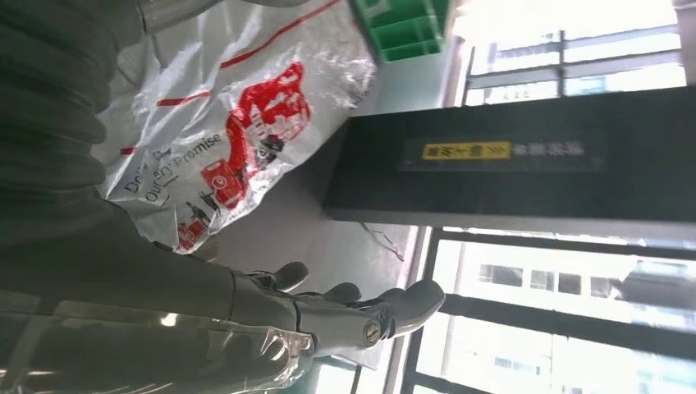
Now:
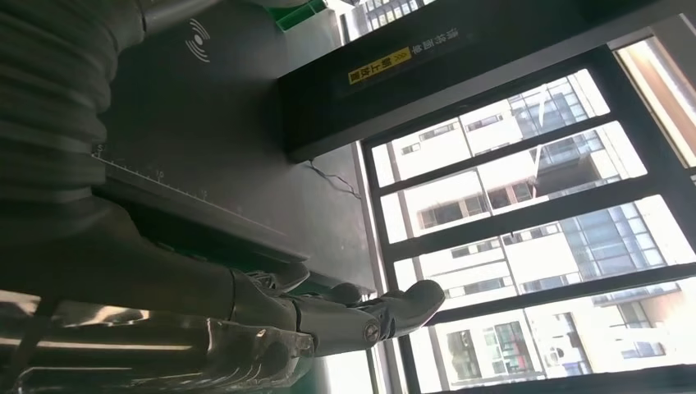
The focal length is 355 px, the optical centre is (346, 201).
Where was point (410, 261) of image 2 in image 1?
[447, 318]
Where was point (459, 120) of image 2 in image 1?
hidden
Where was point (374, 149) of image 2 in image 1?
hidden
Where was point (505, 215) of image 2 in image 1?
[570, 316]
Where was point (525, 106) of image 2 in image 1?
hidden
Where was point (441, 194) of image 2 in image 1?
[507, 259]
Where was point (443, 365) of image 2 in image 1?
out of view
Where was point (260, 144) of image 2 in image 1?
[294, 192]
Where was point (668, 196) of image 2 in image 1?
out of view
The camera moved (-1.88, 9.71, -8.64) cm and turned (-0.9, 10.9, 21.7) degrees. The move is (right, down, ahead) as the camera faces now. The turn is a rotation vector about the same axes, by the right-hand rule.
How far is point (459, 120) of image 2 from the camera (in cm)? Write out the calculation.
In image 1: hidden, so can't triangulate
Estimated depth ≈ 348.8 cm
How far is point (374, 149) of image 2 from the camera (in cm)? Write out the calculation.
In image 1: hidden, so can't triangulate
Estimated depth ≈ 384.7 cm
